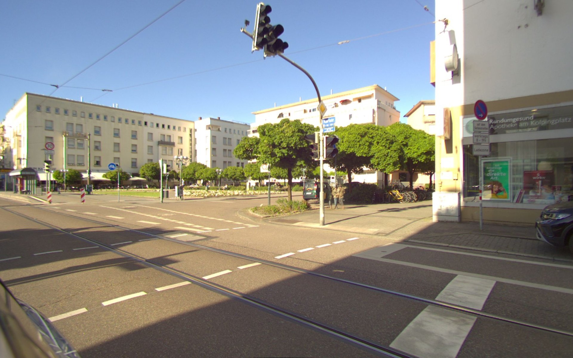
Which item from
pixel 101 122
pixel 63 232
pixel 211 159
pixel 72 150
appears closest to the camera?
pixel 63 232

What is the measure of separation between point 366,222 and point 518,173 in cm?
508

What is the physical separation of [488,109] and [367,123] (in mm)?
11749

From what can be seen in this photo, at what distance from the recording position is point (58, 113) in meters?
61.1

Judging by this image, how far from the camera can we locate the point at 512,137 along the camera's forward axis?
9.33 metres

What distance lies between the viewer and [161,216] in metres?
13.6

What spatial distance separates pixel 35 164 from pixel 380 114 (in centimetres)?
6666

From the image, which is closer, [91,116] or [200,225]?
[200,225]

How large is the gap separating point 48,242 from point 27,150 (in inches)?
2595

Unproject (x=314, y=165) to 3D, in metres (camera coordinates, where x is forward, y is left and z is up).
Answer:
(18.51, -2.00, 0.78)

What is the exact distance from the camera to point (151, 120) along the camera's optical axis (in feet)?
247

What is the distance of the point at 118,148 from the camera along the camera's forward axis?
2739 inches

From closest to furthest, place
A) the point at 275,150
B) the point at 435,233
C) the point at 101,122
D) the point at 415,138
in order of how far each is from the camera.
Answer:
the point at 435,233 < the point at 275,150 < the point at 415,138 < the point at 101,122

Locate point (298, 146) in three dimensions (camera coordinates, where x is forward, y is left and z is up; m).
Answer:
(14.06, -0.77, 1.43)

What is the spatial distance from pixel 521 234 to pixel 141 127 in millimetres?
78563

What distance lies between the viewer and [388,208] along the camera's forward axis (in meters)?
14.9

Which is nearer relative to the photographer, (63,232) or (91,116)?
(63,232)

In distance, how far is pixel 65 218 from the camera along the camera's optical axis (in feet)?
42.9

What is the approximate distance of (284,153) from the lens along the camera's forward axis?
15.1 meters

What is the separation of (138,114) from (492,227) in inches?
3079

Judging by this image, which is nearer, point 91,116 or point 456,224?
point 456,224

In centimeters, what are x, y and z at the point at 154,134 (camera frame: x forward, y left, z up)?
(7585, 3256, 1072)

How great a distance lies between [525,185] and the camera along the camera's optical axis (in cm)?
963
